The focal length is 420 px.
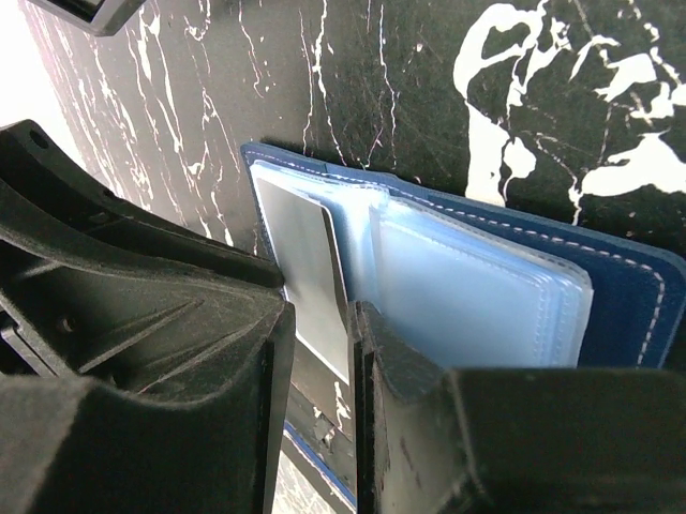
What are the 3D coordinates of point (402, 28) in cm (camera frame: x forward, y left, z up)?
(10.1, -1.4, 5.6)

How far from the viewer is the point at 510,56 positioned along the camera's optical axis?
0.085m

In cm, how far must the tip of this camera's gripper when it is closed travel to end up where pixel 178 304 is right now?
5.7

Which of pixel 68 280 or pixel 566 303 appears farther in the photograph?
pixel 68 280

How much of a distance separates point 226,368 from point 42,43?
509 mm

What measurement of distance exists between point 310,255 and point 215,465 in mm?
110

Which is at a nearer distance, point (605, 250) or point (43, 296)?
point (605, 250)

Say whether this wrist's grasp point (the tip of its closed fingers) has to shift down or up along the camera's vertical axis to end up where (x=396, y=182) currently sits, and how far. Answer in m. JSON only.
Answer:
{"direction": "up", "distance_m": 0.039}

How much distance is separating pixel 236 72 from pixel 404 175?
3.59 inches

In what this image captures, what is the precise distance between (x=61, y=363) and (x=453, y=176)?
0.476ft

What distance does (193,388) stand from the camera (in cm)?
7.0

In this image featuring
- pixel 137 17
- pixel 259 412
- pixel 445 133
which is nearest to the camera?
pixel 259 412

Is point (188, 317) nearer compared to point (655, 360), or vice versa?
point (655, 360)

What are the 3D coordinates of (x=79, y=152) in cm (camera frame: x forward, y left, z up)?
(53.1, 33.6, 13.8)

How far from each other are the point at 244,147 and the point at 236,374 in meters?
0.119

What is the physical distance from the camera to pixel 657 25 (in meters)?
0.066

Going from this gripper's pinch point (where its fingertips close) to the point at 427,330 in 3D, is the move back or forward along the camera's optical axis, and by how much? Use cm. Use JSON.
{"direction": "back", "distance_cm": 2.9}

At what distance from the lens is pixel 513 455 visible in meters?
0.030

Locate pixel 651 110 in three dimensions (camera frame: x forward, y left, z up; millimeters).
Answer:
(71, -53, 26)

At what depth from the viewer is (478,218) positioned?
0.099 meters

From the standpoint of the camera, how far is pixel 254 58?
154 mm

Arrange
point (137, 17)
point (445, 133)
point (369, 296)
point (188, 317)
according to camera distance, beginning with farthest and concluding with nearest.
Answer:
point (137, 17) > point (188, 317) > point (369, 296) > point (445, 133)

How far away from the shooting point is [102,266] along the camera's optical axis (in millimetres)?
141

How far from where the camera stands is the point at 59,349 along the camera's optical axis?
5.74 inches

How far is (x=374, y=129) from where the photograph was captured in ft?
0.403

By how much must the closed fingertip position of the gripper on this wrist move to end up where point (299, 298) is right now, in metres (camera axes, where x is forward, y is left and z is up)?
(0.041, 0.012, 0.000)

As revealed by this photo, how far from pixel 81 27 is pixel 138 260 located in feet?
0.341
